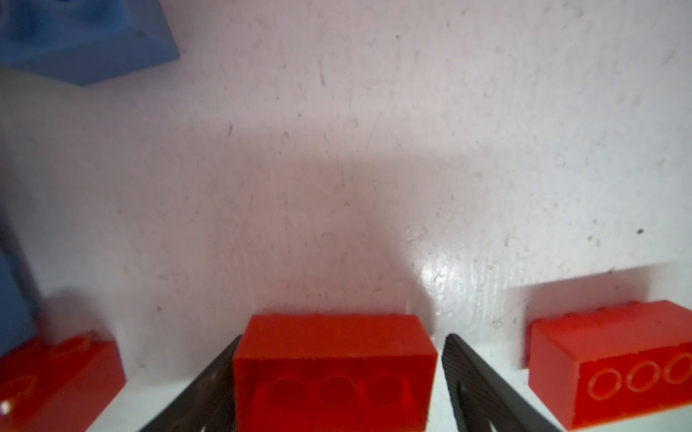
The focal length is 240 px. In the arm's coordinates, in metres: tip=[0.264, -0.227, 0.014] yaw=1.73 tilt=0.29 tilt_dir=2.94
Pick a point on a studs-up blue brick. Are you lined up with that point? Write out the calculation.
Studs-up blue brick: pixel (80, 42)
Where the gripper would land: (345, 352)
Error right in the image: about -0.062 m
Error up in the image: about 0.092 m
Image right, in the arm's axes = (cos(yaw), sin(yaw)) = (cos(1.73), sin(1.73)) = (-0.159, 0.987)
Image up, in the arm's axes = (-sin(yaw), cos(yaw)) = (-0.987, -0.159)
Move = error right * image right + error up * image up = -0.062 * (-0.159, 0.987) + 0.092 * (-0.987, -0.159) = (-0.081, -0.076) m
New position = tip + move = (0.264, -0.227) + (-0.081, -0.076) = (0.183, -0.303) m
Length of the move = sqrt((-0.081)^2 + (-0.076)^2) = 0.111 m
Lined up (within 0.02 m)? 0.111 >= 0.02, so no
